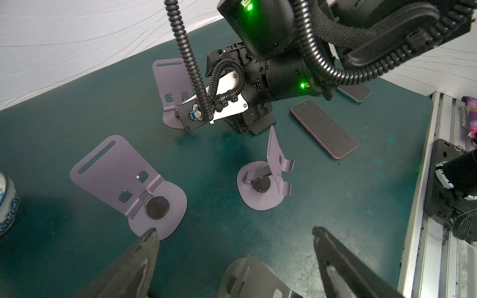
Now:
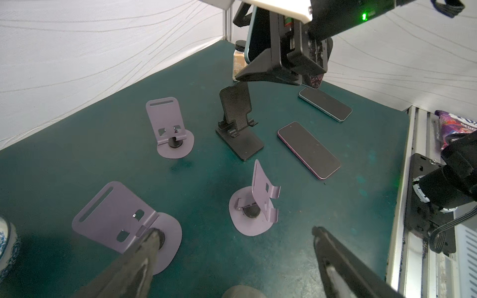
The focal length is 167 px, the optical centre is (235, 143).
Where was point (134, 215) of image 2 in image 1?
[138, 177]
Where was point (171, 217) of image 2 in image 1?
[176, 186]
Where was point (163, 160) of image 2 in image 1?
[169, 129]
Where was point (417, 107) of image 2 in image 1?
[441, 93]
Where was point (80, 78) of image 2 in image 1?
[83, 40]
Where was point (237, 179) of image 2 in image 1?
[247, 153]
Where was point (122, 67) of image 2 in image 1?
[128, 32]
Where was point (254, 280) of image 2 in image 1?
[261, 254]
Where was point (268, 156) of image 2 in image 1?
[280, 132]
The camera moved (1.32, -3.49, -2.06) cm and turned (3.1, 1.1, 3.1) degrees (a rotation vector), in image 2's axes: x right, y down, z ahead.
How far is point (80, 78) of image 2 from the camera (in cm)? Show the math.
Same point in image 1: (83, 40)
Lens distortion: small, but non-square pixels can throw off triangulation
Estimated depth ~ 42.6 cm
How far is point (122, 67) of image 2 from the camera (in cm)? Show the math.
Same point in image 1: (128, 32)
Lens distortion: small, but non-square pixels can throw off triangulation
Estimated depth ~ 49.2 cm
